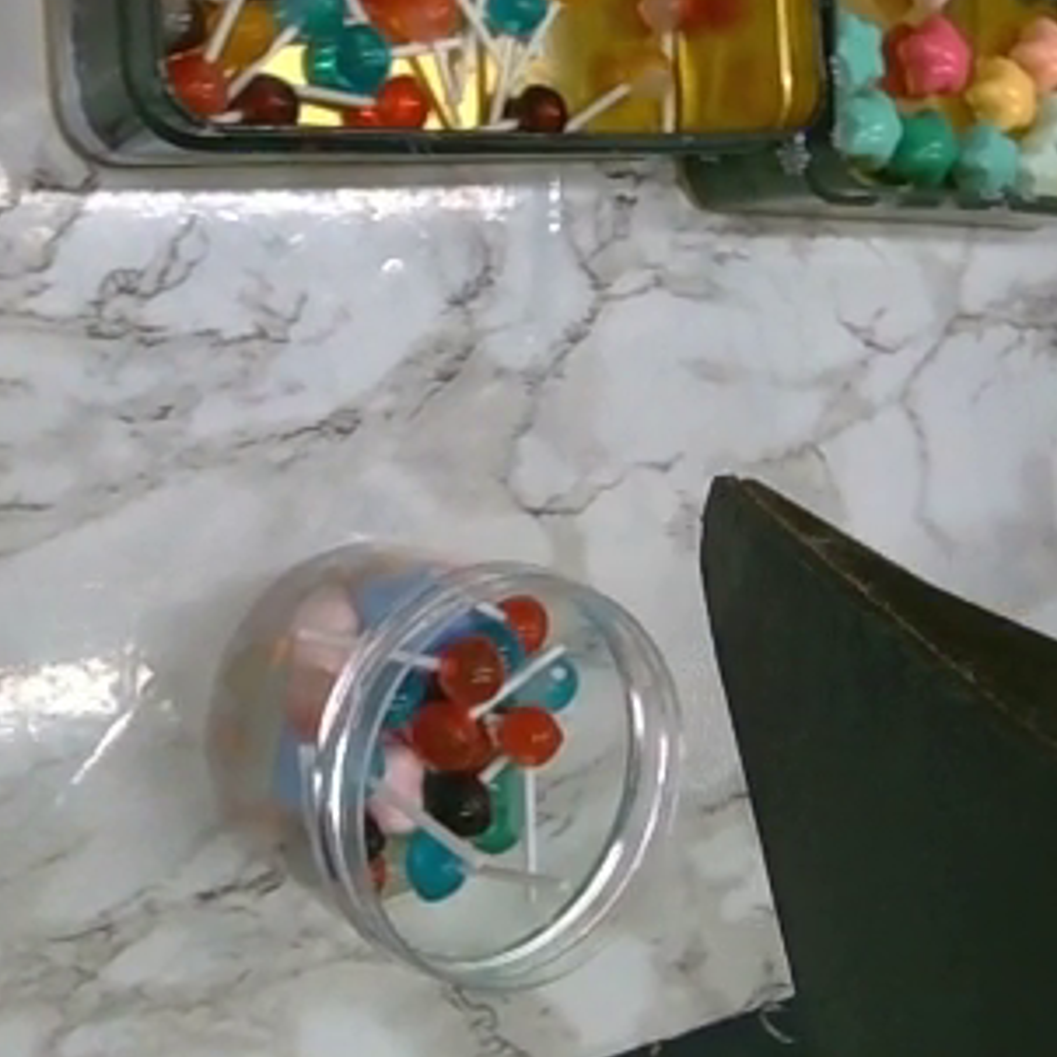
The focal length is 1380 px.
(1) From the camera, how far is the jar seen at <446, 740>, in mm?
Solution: 284 mm
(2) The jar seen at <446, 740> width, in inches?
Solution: 3.9 in
